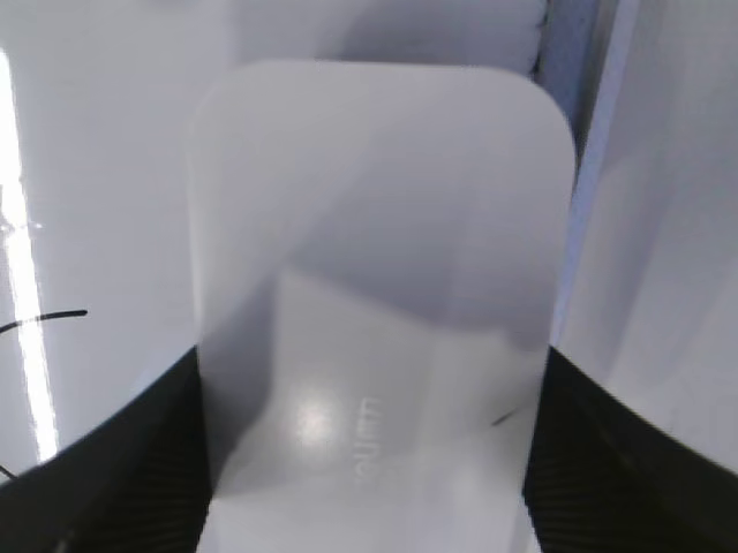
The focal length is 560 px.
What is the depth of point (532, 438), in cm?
10.3
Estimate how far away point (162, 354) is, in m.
0.154
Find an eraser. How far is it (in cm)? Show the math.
Pixel: (381, 289)
Edges: (197, 306), (552, 306)
Size in pixels = 552 - 197 = 355 px
True size ≈ 6.0 cm
Depth = focal length * true size / size in pixels = 560 * 6.0 / 355 = 9.5 cm
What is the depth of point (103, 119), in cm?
13.1
